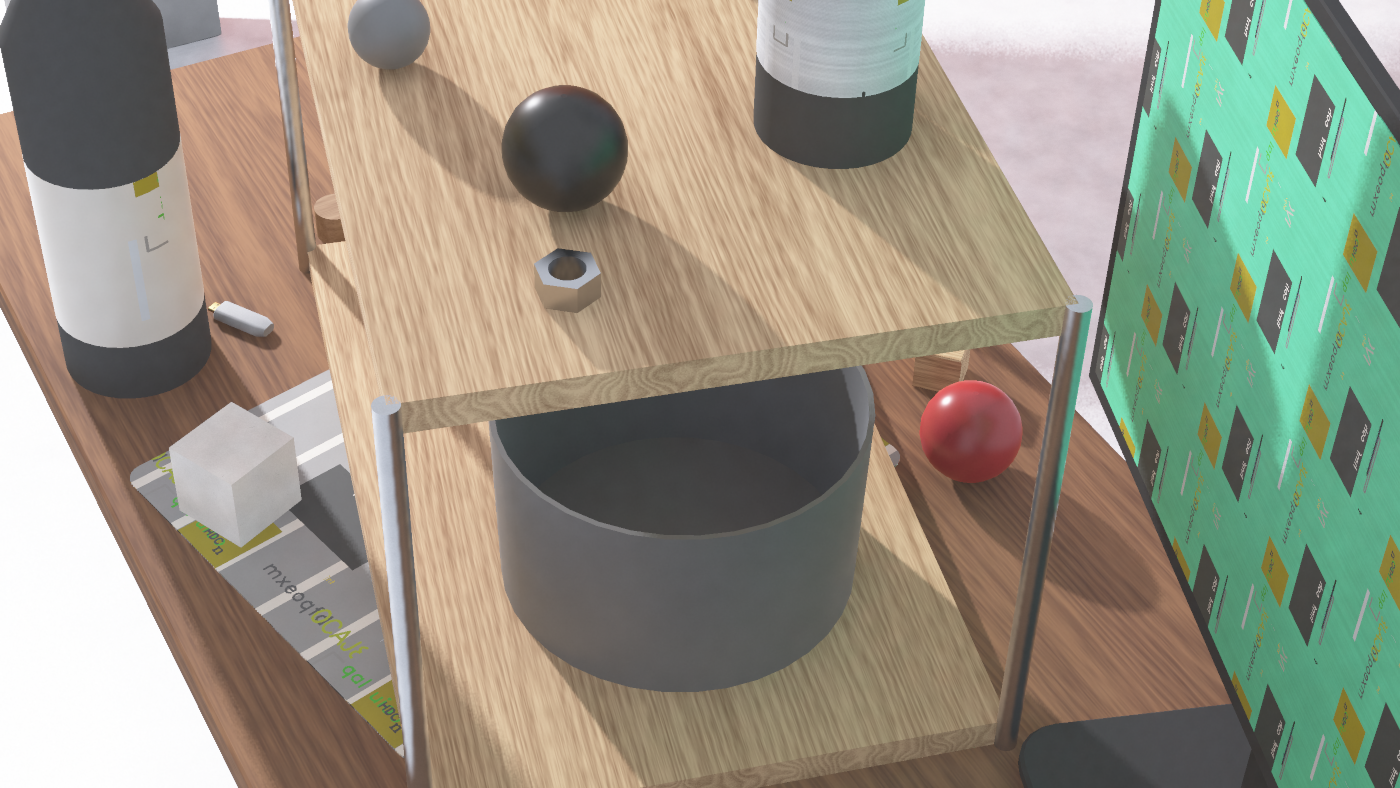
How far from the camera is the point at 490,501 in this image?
1.315 meters

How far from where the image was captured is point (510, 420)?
4.117 feet

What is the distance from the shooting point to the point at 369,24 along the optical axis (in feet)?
3.657

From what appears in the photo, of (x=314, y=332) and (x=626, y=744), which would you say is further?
(x=314, y=332)

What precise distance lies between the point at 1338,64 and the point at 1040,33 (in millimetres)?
2010

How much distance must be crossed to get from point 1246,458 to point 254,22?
204.4 cm

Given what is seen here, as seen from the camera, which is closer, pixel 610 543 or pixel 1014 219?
pixel 1014 219

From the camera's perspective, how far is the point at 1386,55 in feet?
9.459

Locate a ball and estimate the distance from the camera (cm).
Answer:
(389, 31), 111.4 cm

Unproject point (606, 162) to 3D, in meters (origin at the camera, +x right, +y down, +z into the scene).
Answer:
(-0.041, -0.102, 1.029)

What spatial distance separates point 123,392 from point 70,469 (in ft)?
3.049

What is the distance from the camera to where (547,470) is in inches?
51.95

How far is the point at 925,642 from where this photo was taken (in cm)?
124.2

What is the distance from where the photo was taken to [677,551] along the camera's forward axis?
1.140 metres

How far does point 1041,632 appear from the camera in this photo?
4.176 ft

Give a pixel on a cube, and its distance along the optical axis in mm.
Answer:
(235, 474), 1280 mm

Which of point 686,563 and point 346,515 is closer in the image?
point 686,563

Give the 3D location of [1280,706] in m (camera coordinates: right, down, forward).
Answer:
(0.260, 0.140, 1.049)

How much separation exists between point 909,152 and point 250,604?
0.448 m
